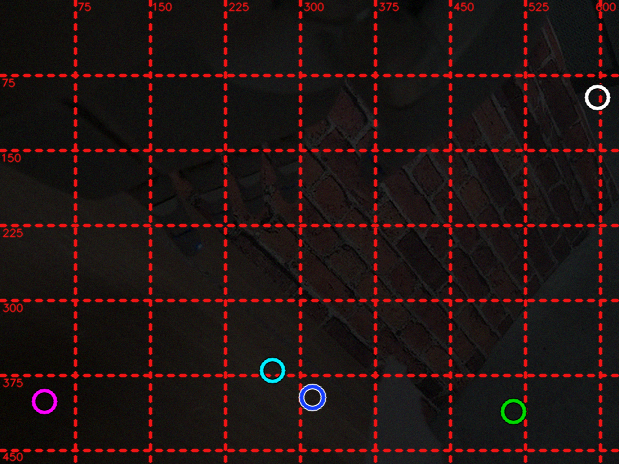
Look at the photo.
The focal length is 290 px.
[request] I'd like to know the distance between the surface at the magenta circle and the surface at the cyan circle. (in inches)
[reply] 7.8
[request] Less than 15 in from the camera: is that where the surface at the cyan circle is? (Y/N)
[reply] Y
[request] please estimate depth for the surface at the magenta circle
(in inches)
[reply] 3.8
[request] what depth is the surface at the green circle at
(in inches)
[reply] 32.2
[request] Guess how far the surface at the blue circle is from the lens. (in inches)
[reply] 12.0
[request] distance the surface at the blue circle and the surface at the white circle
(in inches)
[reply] 70.5
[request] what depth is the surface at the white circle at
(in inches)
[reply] 51.6
